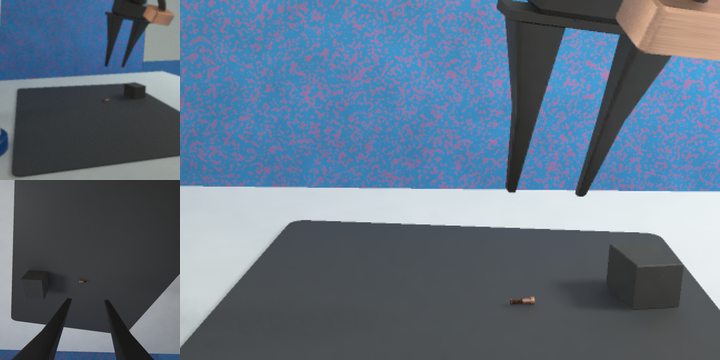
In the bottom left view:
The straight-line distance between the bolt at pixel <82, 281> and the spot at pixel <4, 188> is 19.5cm.
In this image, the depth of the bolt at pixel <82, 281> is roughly 23.2cm.
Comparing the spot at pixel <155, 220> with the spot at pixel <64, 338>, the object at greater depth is the spot at pixel <64, 338>.
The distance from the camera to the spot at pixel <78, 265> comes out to 21.6cm.
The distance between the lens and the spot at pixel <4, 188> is 14.9cm.
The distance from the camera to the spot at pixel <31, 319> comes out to 28.7cm.
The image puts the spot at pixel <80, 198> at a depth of 16.0cm.
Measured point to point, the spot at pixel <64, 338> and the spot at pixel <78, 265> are 28.3cm apart.
